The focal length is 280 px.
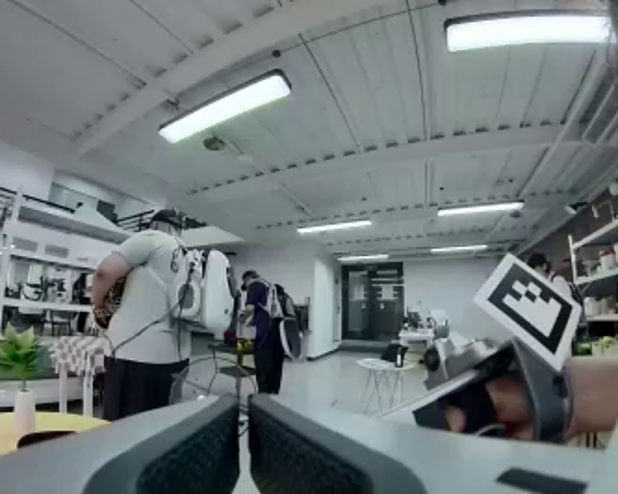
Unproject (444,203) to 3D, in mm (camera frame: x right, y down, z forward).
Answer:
(2337, -745, 4826)

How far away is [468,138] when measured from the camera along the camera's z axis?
2.925 m

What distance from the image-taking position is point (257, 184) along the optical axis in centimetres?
379.8

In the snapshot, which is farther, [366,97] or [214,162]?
[214,162]

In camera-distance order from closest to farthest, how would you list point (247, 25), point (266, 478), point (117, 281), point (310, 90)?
point (266, 478), point (117, 281), point (247, 25), point (310, 90)

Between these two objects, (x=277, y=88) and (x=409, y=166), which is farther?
(x=409, y=166)

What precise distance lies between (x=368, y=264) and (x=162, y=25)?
5.313 metres

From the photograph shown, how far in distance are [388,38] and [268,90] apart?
3.086 feet

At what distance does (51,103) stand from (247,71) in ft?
6.289

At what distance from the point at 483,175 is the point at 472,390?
4.492m

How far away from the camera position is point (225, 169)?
139.70 inches

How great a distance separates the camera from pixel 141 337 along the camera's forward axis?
102.5 cm

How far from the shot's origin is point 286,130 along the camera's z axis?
2.817 metres

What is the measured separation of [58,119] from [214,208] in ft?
9.194

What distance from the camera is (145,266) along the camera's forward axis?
44.05 inches

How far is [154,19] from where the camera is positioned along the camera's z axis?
1.374 m

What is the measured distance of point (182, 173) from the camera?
3509 millimetres

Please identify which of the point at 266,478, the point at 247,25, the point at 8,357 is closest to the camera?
the point at 266,478

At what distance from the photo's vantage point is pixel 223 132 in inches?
108.12

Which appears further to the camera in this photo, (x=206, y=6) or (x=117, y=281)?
(x=206, y=6)

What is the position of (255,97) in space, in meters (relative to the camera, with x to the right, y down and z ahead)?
(-0.335, -1.050, 1.820)

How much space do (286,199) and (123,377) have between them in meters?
3.804

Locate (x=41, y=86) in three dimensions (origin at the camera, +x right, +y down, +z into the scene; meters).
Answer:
(-2.211, -1.492, 1.555)
